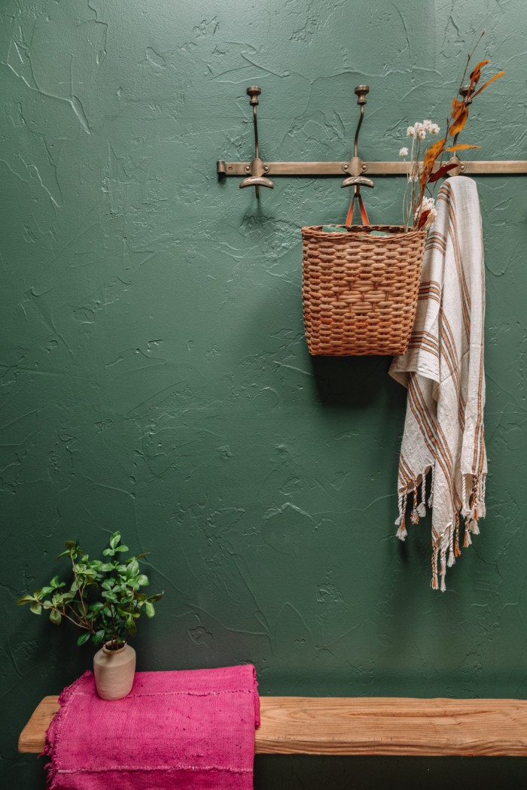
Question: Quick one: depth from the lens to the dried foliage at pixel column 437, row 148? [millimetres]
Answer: 1253 mm

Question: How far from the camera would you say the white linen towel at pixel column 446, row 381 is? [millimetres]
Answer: 1352 mm

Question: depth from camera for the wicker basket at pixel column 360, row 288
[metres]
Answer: 1.245 m

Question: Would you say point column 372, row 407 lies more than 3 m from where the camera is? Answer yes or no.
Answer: no

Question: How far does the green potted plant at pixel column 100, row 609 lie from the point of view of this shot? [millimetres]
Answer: 1337 mm

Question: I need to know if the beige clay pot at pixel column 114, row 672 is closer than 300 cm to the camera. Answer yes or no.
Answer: yes

